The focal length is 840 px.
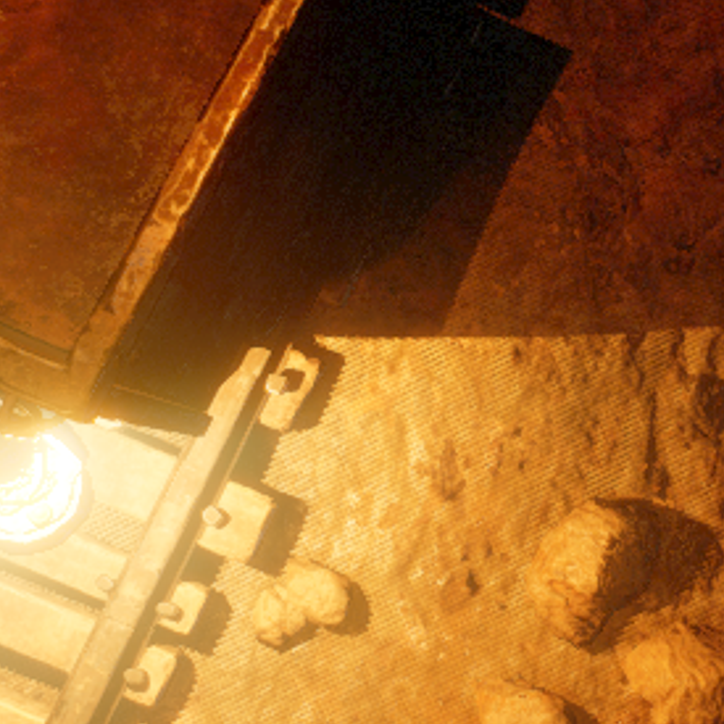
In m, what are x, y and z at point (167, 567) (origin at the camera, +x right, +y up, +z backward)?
(-0.53, -0.58, -2.57)

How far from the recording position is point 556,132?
276cm

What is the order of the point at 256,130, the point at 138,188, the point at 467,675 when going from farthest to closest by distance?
the point at 467,675, the point at 138,188, the point at 256,130

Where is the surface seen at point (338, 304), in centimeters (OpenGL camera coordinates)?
(-5, 18, -267)

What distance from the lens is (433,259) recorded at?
2.69 m

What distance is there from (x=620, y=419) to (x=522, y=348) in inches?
15.9

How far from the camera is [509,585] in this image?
264cm

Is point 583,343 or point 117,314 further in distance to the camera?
point 583,343

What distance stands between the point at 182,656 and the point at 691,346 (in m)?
1.86

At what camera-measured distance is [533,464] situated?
8.69 feet

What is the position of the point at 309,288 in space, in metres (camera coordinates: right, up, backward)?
(-0.14, 0.23, -2.65)

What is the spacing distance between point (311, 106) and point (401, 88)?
120cm

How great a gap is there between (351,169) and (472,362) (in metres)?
0.71

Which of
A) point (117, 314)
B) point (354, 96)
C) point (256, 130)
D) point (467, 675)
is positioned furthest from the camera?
point (467, 675)

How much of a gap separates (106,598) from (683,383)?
1.89m

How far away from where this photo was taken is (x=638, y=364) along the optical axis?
2.70 m

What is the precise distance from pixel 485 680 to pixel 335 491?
2.43ft

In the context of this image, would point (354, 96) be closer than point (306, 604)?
Yes

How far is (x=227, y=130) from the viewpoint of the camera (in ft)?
4.03

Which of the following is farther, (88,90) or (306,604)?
(306,604)

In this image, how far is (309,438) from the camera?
2.77 m

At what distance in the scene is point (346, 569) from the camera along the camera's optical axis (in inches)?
106

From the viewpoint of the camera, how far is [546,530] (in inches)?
104
